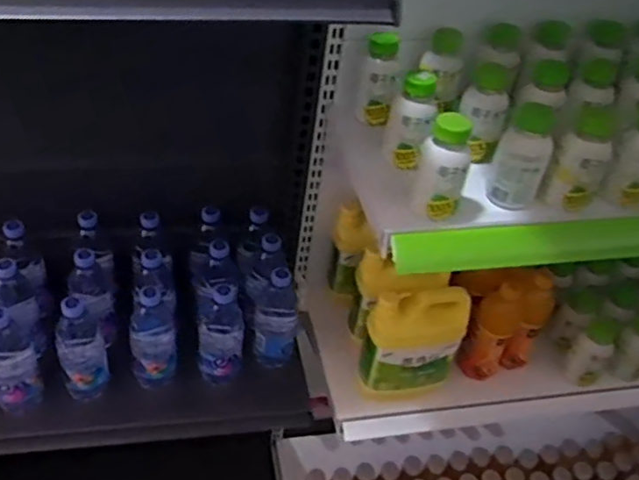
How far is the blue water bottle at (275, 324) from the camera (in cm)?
102.3
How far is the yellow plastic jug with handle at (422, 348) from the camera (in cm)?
99.0
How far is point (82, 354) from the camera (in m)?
0.936
